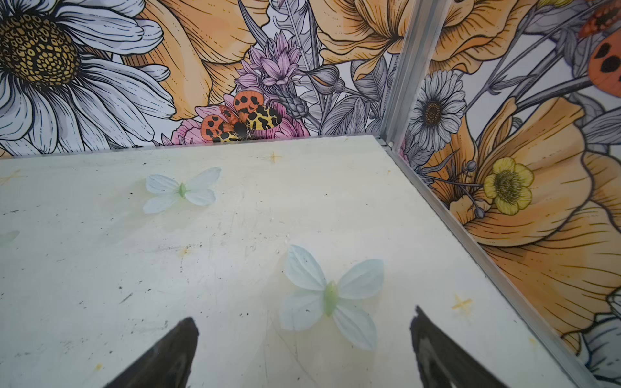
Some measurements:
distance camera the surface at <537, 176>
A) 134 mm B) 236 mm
B)
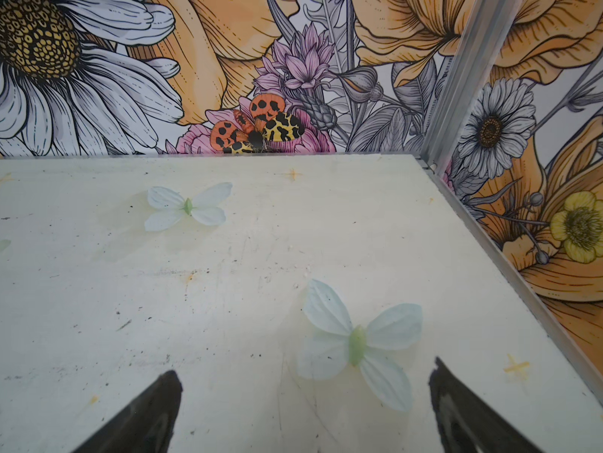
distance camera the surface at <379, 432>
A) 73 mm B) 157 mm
B)
